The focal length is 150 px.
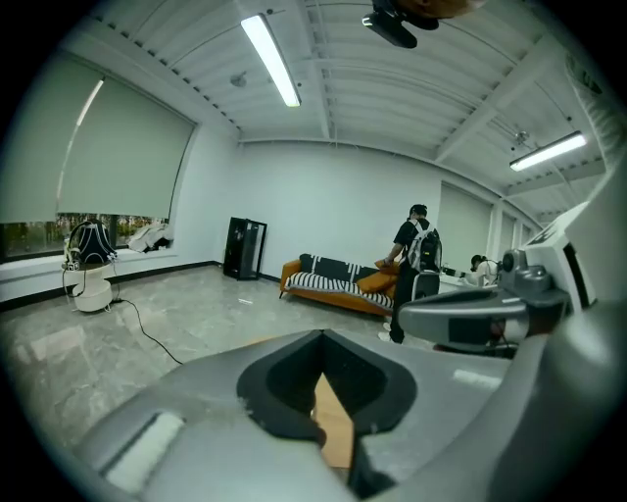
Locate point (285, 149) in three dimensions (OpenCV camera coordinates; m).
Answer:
(-0.613, -1.982, 2.352)

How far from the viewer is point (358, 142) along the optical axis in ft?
6.638

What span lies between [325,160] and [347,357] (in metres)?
2.785

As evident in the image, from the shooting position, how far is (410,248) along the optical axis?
1415 millimetres

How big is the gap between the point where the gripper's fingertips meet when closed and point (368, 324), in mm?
1958

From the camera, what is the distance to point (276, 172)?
2.416 meters

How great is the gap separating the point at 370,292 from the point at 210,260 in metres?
3.041

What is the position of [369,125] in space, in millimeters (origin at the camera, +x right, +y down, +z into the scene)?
(776, -1998, 1760)

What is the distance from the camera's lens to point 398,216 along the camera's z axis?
2198 millimetres

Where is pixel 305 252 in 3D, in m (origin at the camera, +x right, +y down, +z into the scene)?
(-0.231, -0.074, 2.500)

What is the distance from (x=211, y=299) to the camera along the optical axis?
1531 mm

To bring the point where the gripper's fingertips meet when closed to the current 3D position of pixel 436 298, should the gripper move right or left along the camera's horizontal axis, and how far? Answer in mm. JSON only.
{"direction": "right", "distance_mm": 106}

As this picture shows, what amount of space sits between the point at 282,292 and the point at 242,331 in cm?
89.3

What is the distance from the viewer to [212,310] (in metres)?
1.344

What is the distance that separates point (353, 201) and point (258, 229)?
5.418 feet

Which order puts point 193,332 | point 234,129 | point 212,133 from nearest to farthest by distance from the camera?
point 193,332 < point 212,133 < point 234,129

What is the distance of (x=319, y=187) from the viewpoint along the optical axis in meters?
2.341

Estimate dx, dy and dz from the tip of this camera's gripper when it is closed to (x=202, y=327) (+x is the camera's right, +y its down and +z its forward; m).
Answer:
(-1.047, 0.581, 0.938)

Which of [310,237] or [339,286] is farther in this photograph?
[310,237]

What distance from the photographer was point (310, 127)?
2080 mm

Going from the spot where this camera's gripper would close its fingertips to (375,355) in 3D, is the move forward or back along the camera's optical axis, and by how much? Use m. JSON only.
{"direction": "back", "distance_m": 0.038}

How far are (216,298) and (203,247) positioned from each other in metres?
1.432

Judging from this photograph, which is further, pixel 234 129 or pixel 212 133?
pixel 234 129

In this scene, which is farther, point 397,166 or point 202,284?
point 397,166

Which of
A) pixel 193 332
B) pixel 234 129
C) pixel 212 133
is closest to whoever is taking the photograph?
pixel 193 332

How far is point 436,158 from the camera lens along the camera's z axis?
5.773 feet

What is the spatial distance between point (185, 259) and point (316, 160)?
2870 millimetres
